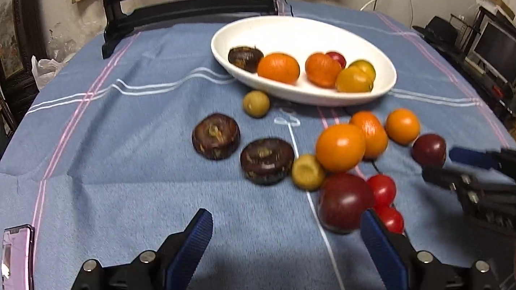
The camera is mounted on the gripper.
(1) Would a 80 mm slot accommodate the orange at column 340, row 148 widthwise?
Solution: Yes.
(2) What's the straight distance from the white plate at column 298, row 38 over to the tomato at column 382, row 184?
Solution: Just about 295 mm.
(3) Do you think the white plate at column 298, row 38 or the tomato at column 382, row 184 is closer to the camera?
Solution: The tomato is closer.
